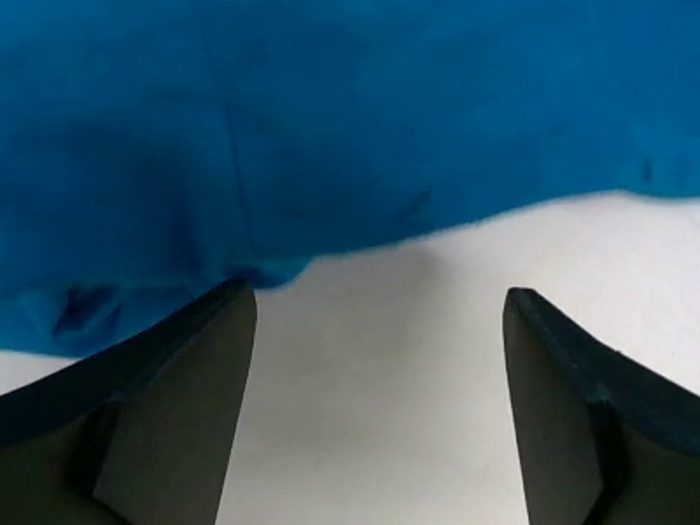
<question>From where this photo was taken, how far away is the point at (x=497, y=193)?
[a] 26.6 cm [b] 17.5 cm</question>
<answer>[b]</answer>
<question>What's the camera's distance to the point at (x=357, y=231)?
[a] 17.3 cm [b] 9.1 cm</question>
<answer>[a]</answer>
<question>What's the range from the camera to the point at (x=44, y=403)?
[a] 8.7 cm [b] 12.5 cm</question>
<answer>[a]</answer>
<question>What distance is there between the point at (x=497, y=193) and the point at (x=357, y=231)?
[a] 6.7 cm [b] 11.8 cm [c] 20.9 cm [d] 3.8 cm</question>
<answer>[d]</answer>
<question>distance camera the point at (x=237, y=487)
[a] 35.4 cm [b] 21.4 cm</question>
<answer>[b]</answer>
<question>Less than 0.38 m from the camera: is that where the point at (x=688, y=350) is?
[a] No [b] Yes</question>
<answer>[b]</answer>
